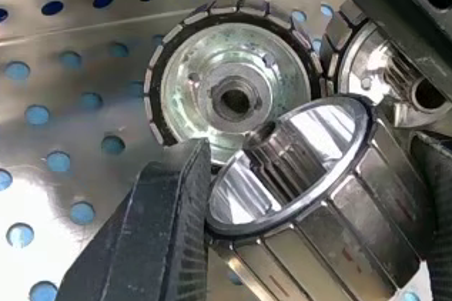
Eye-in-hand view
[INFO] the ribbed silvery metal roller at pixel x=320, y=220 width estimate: 0.032m
